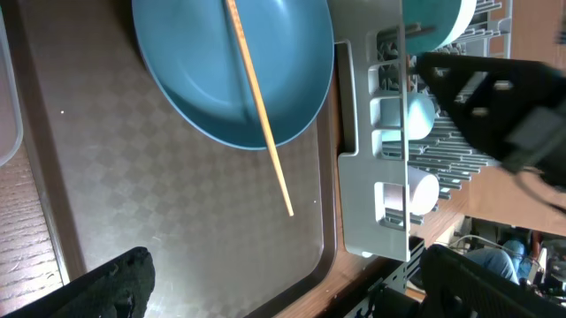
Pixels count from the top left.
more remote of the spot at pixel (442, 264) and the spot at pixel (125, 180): spot at pixel (125, 180)
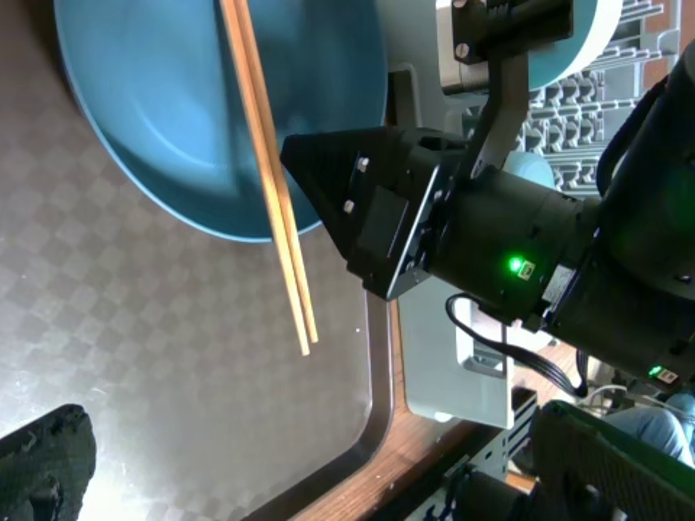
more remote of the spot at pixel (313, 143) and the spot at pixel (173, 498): spot at pixel (173, 498)
